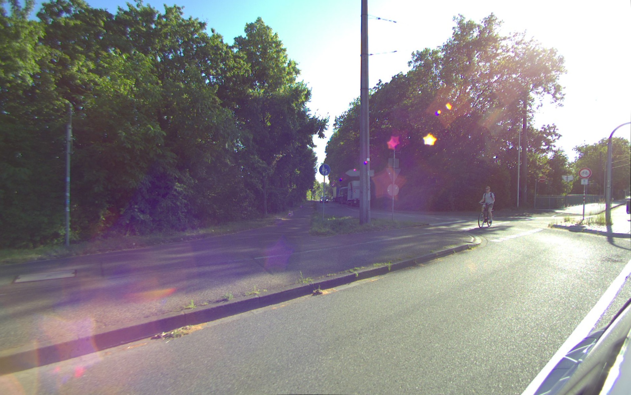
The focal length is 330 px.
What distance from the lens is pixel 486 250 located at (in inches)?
341

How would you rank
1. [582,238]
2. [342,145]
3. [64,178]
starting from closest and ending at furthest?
[64,178] → [582,238] → [342,145]

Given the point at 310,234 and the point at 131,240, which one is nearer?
the point at 131,240

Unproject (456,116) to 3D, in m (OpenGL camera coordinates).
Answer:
(13.35, 6.80, -29.88)

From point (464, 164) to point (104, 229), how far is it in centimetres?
2959

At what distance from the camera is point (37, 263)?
6123 mm

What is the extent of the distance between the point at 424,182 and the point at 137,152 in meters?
29.5

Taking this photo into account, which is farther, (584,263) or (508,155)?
(508,155)

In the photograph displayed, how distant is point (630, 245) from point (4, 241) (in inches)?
648

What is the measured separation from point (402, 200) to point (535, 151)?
1521 cm

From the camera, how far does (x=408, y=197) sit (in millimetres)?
34865

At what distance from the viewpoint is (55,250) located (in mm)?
7088

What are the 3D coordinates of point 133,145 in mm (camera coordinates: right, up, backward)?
(-4588, 1189, -8403)

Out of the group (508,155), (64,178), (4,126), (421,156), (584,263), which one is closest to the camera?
(584,263)

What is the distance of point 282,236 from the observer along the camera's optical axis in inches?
416

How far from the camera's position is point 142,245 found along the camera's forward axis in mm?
8418

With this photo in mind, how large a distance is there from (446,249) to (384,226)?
18.9ft

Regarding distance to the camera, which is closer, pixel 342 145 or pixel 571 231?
pixel 571 231

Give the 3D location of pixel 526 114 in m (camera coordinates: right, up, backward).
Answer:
(21.54, 7.61, -32.62)

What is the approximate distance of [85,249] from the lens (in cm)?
745

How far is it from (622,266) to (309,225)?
10.6 m

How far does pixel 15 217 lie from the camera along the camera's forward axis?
7.64m

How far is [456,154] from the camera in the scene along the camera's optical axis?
31.6 metres
